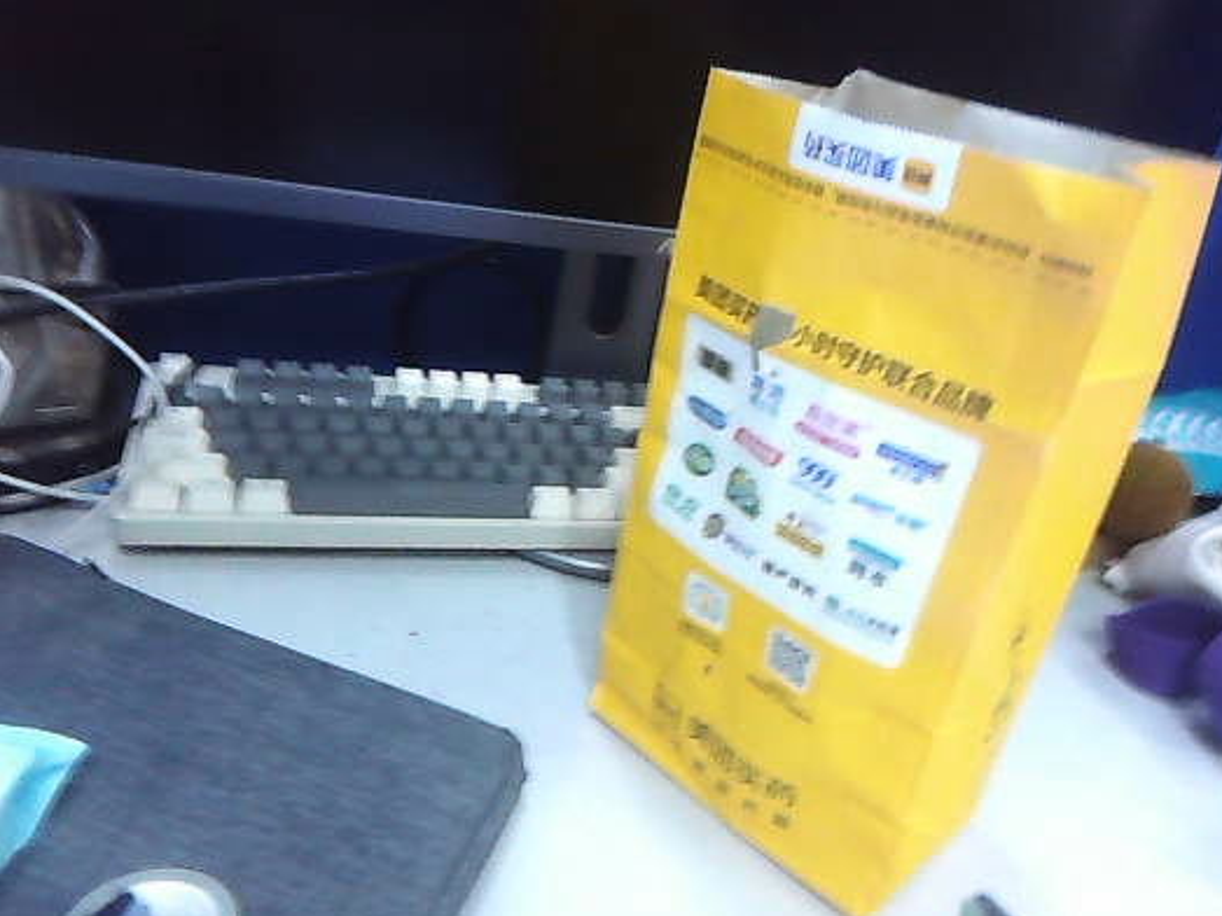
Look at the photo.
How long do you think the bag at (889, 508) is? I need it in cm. 29.3 cm.
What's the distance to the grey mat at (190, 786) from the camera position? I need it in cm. 37.2 cm.
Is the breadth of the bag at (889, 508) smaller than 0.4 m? Yep.
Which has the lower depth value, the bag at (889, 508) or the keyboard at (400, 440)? The bag.
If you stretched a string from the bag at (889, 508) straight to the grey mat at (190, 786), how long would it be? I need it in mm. 258 mm.
